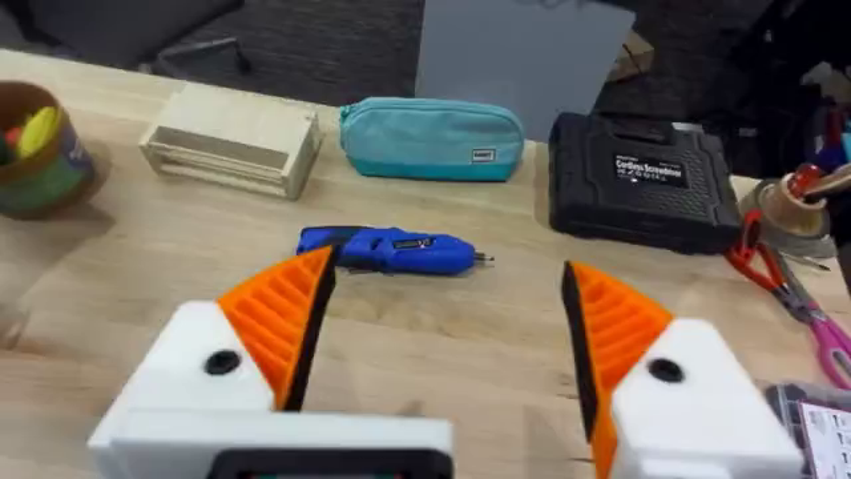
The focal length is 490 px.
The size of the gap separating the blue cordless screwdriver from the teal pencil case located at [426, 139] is 103 millimeters.
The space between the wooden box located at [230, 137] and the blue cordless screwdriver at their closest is 64 millimeters.
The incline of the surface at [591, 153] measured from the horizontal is 2 degrees.
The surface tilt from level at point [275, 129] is 2 degrees.
